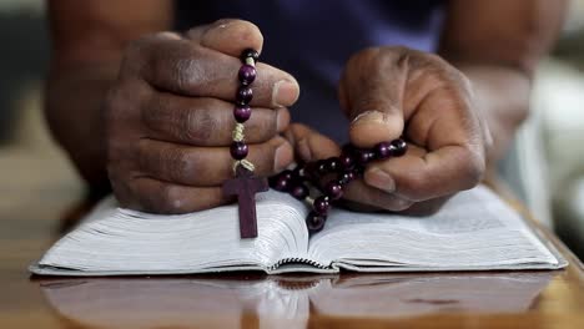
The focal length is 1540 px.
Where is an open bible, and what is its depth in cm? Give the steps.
Location: (292, 242)
Opposite edges: (30, 268), (550, 246)
Span in the image = sqrt((550 - 30)^2 + (268 - 246)^2) = 520 px
True span ≈ 26.8 cm
Depth = focal length * true span / span in the image = 1540 * 26.8 / 520 = 79.4 cm
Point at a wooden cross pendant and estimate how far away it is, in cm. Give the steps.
Location: (246, 198)
Opposite edges: (241, 166), (248, 237)
Span in the image = sqrt((248 - 241)^2 + (237 - 166)^2) = 71 px
True span ≈ 3.7 cm
Depth = focal length * true span / span in the image = 1540 * 3.7 / 71 = 80.3 cm
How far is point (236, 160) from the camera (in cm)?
82.3
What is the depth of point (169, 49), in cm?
83.3
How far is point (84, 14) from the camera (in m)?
1.11
